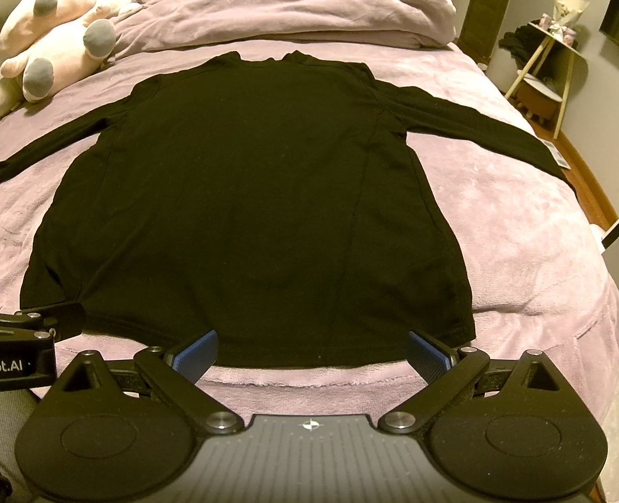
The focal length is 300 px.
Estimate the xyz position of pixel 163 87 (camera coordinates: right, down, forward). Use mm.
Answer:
(-254, -288, 425)

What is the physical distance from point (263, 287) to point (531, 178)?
399 mm

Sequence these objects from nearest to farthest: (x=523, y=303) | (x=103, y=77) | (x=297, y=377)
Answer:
(x=297, y=377), (x=523, y=303), (x=103, y=77)

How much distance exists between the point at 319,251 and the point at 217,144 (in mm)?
186

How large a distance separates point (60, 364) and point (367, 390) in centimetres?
26.9

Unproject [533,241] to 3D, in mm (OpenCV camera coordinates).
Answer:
(258, -13, 278)

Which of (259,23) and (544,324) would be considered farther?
(259,23)

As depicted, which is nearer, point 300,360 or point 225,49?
point 300,360

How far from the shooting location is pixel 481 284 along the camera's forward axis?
0.803 ft

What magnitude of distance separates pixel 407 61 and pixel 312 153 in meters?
0.422

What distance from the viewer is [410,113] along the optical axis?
1.299 ft

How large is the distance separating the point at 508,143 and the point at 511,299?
0.305 m

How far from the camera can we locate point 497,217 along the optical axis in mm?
290

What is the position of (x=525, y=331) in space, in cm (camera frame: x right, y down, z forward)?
(20.7, 7.5, 22.6)

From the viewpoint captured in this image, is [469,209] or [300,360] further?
[469,209]

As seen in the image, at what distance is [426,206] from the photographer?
28.6 centimetres

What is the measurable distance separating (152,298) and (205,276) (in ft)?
0.166

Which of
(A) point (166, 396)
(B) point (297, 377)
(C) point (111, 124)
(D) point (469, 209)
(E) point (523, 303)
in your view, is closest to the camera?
(A) point (166, 396)

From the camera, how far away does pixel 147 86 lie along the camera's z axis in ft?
1.436

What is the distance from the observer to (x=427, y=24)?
55.9cm

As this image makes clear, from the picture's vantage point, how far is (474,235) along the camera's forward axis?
0.273 m

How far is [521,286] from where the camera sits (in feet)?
0.814

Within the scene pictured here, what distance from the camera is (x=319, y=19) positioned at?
564 millimetres
